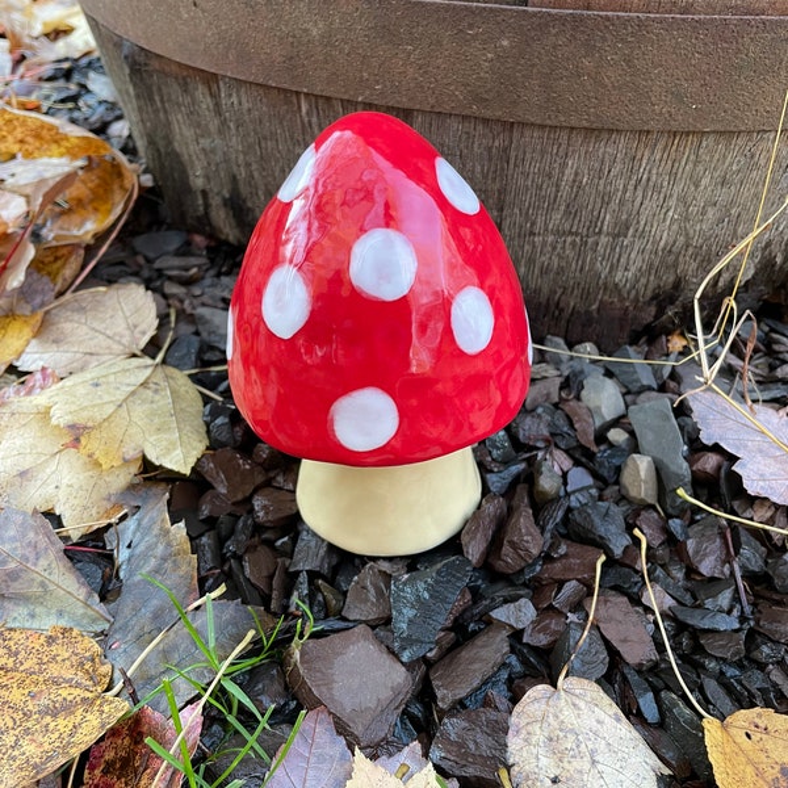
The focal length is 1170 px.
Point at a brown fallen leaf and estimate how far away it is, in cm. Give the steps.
Position in the image: (130, 414)
Edge pixels: (38, 395), (204, 428)
Size in pixels = √((204 − 38)² + (428 − 395)²) = 169 px
Actual size ≈ 7.9 cm
Depth = focal length × actual size ÷ size in pixels = 1170 × 7.9 ÷ 169 = 54.7 cm
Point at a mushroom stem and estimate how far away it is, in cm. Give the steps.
Position in the image: (389, 503)
Edge pixels: (300, 508), (480, 497)
Size in pixels = √((480 − 300)² + (508 − 497)²) = 180 px
Actual size ≈ 7.9 cm
Depth = focal length × actual size ÷ size in pixels = 1170 × 7.9 ÷ 180 = 51.4 cm
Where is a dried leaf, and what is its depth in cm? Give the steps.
Position in the image: (151, 561)
Edge pixels: (138, 690), (156, 485)
Size in pixels = √((156 − 138)² + (690 − 485)²) = 206 px
Actual size ≈ 8.7 cm
Depth = focal length × actual size ÷ size in pixels = 1170 × 8.7 ÷ 206 = 49.4 cm
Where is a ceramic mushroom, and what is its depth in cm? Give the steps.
Position in the image: (377, 336)
Edge pixels: (365, 112), (393, 553)
Size in pixels = √((393 − 365)² + (553 − 112)²) = 442 px
Actual size ≈ 16.4 cm
Depth = focal length × actual size ÷ size in pixels = 1170 × 16.4 ÷ 442 = 43.4 cm
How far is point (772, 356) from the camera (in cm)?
60.6
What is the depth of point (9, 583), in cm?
48.1
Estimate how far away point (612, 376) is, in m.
0.60
